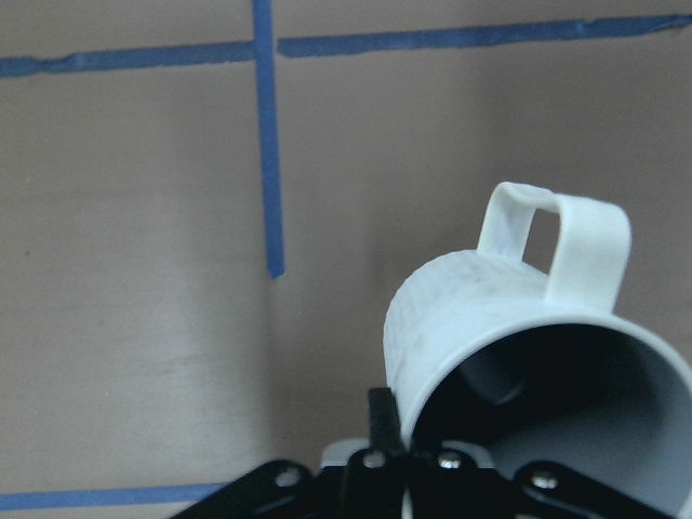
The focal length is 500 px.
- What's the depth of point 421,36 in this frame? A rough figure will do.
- 26 cm
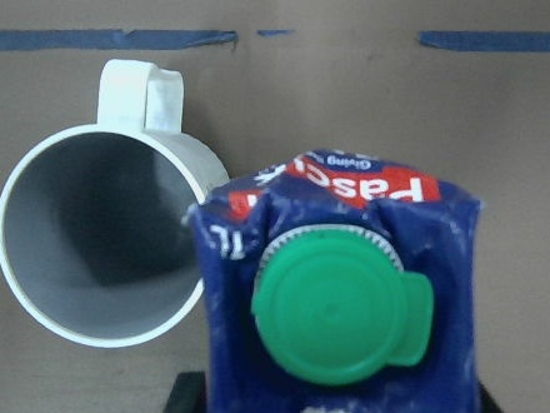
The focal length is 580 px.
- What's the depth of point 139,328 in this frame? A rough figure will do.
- 23 cm
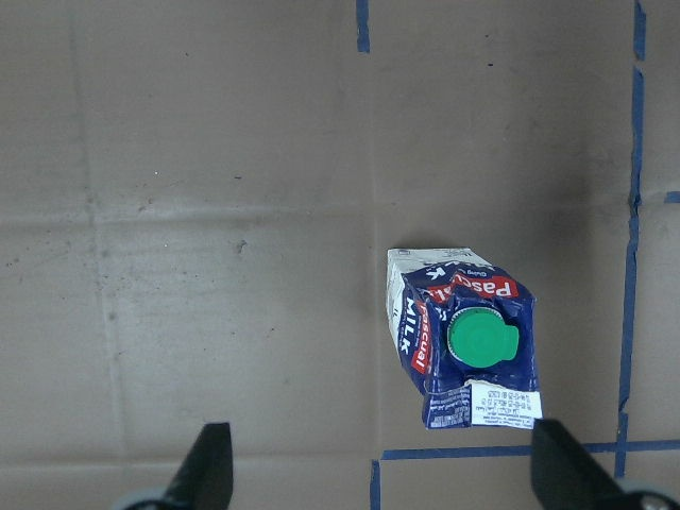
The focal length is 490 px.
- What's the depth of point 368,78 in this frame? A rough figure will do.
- 43 cm
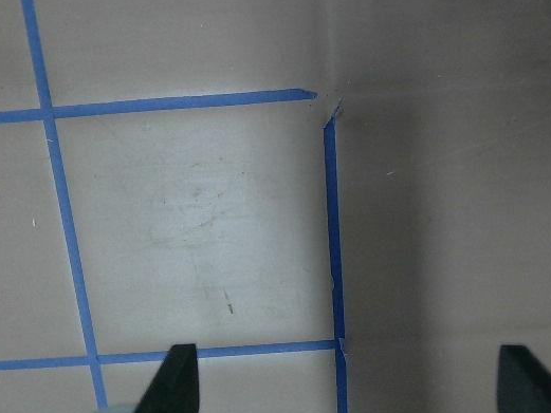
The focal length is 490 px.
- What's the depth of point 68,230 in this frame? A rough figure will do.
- 46 cm
